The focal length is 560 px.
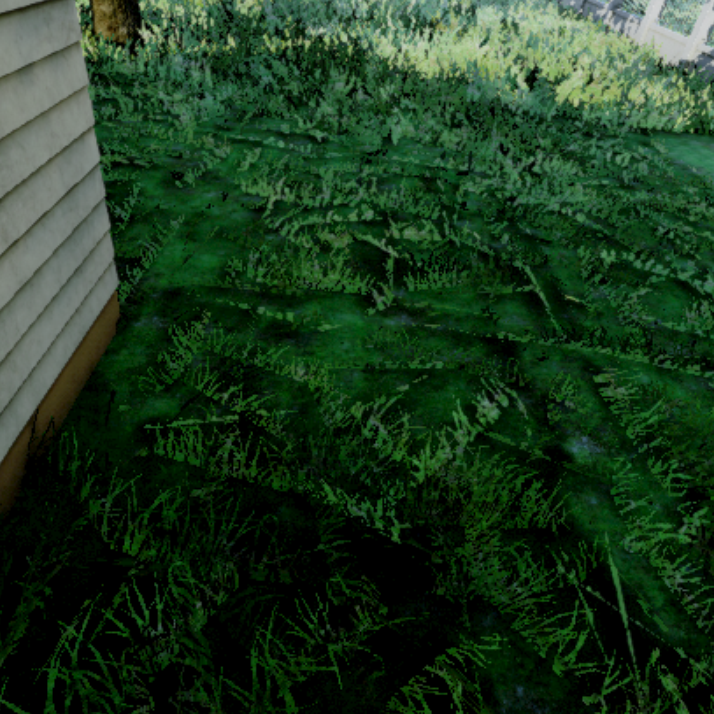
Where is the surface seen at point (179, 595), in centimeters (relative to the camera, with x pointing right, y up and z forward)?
(-92, -122, 298)

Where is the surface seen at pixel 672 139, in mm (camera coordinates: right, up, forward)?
(6003, 4175, 10599)

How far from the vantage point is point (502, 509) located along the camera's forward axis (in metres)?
3.66

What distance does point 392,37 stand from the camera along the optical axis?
13.3m

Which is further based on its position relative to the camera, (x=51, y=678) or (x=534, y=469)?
(x=534, y=469)

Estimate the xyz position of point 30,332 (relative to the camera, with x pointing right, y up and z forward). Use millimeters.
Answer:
(-1838, 145, 3096)

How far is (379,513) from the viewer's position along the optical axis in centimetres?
322

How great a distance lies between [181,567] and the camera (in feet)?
9.83

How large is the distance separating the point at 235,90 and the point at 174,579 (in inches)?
358

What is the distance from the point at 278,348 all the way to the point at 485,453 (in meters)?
1.79

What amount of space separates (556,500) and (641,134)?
377 inches

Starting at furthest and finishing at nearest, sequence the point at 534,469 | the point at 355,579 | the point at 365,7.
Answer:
the point at 365,7 > the point at 534,469 > the point at 355,579

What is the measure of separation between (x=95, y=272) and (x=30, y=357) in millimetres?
918

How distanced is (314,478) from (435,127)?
7.03 m

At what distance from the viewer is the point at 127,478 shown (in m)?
3.46

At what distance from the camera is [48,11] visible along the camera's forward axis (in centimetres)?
278

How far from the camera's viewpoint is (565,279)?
5982 millimetres

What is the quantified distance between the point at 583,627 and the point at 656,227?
6015 mm

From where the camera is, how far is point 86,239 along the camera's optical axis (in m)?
3.62

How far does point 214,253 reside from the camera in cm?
552

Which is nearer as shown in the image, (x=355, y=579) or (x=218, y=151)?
(x=355, y=579)

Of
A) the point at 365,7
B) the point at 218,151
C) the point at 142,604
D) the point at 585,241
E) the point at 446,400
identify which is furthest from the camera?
the point at 365,7

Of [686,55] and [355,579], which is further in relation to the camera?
[686,55]
